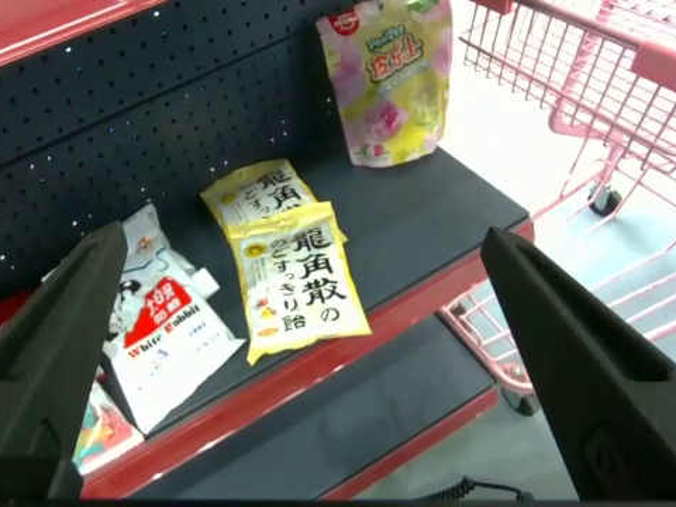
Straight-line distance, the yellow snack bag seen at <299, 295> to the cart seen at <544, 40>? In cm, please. 37.8 centimeters
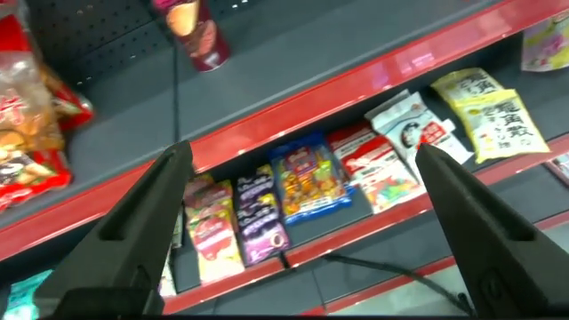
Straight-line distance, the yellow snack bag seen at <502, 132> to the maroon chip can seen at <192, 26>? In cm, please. 67.4 centimeters
